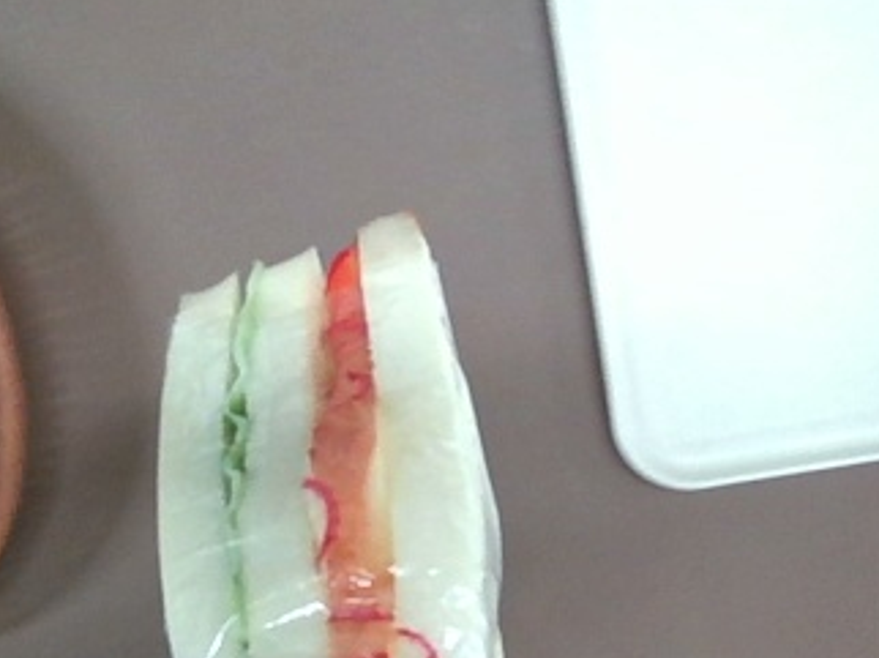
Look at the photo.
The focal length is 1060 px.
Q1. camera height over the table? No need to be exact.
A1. 45 cm

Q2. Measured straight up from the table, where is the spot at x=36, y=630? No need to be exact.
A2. 0 cm

